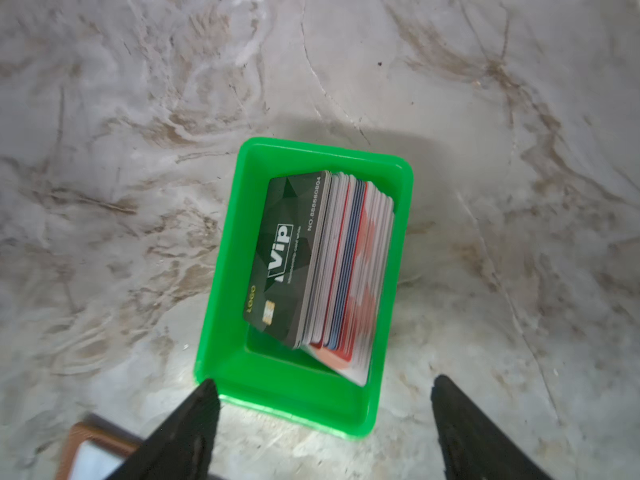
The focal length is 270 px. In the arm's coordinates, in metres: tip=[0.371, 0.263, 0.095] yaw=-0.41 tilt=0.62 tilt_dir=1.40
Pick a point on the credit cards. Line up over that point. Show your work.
Credit cards: at (322, 266)
Spot straight below the gripper: (337, 353)
Offset right in the picture ≈ -0.008 m
Offset up in the picture ≈ 0.043 m
Picture right, in the arm's axes = (cos(yaw), sin(yaw)) = (cos(-0.41), sin(-0.41)) = (0.917, -0.399)
Picture up, in the arm's axes = (-sin(yaw), cos(yaw)) = (0.399, 0.917)
Move = offset right × picture right + offset up × picture up = -0.008 × (0.917, -0.399) + 0.043 × (0.399, 0.917) = (0.010, 0.043) m
Goal = tip + move = (0.371, 0.263) + (0.010, 0.043) = (0.381, 0.306) m
Distance to move = √(0.010² + 0.043²) = 0.044 m
Lined up before moving (within 0.02 m)? 0.044 ≥ 0.02, so no
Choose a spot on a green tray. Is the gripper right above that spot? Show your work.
Green tray: at (222, 290)
Spot straight below the gripper: (337, 353)
Offset right in the picture ≈ -0.062 m
Offset up in the picture ≈ 0.030 m
Picture right, in the arm's axes = (cos(yaw), sin(yaw)) = (cos(-0.41), sin(-0.41)) = (0.917, -0.399)
Picture up, in the arm's axes = (-sin(yaw), cos(yaw)) = (0.399, 0.917)
Move = offset right × picture right + offset up × picture up = -0.062 × (0.917, -0.399) + 0.030 × (0.399, 0.917) = (-0.045, 0.052) m
Goal = tip + move = (0.371, 0.263) + (-0.045, 0.052) = (0.326, 0.315) m
Distance to move = √((-0.045)² + 0.052²) = 0.069 m
Lined up (within 0.02 m)? 0.069 ≥ 0.02, so no
